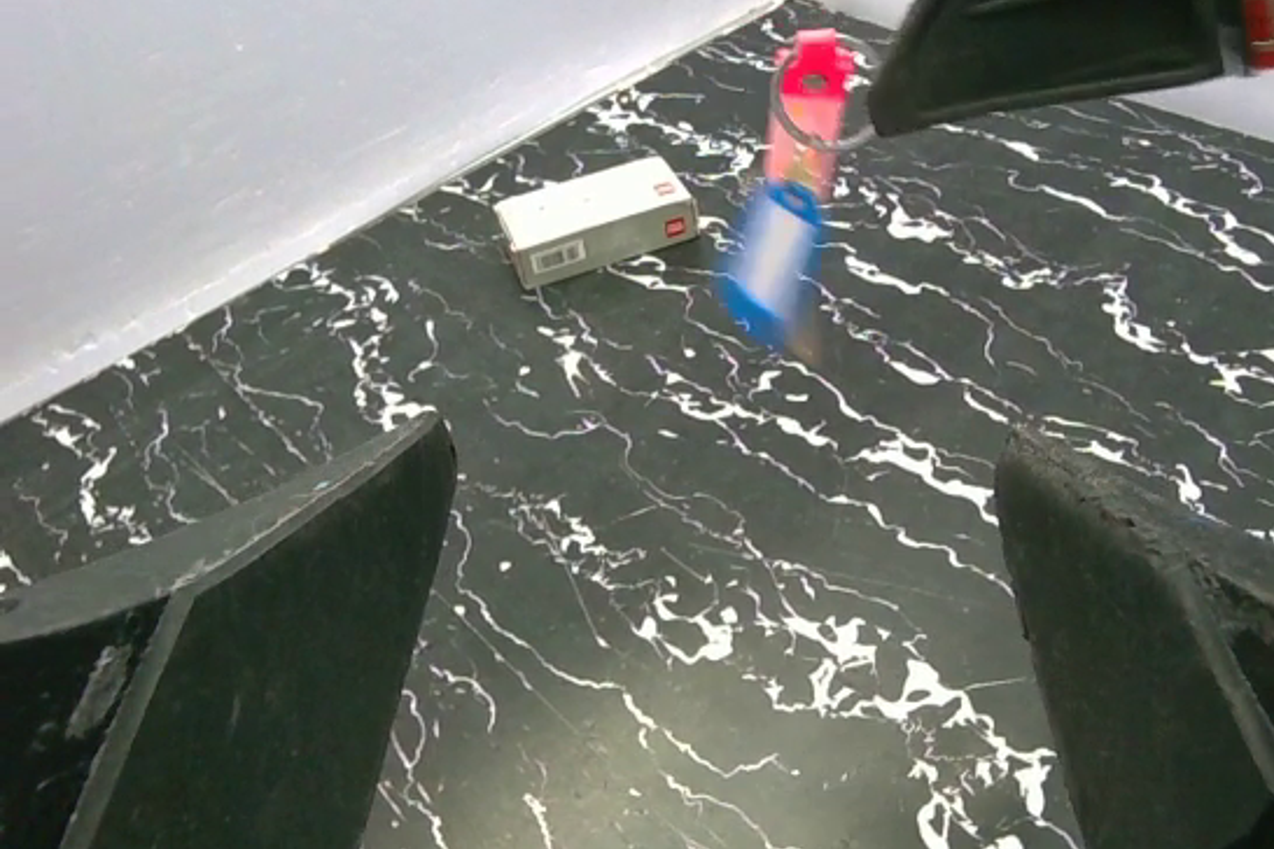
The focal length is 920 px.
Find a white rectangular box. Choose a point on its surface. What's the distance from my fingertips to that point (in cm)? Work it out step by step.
Where the fingertips would meet: at (718, 449), depth ≈ 14.9 cm
White rectangular box: at (598, 220), depth ≈ 54.6 cm
Forward = object depth − fingertip depth = 54.6 − 14.9 = 39.7 cm
Right of the fingertips ≈ -7.6 cm
Down from the fingertips ≈ -8.6 cm
Straight-line distance = √(forward² + right² + down²) = √(39.7² + (-7.6)² + (-8.6)²) = 41.3 cm
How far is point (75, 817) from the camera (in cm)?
6.6
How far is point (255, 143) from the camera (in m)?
0.57
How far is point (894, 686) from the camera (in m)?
0.35
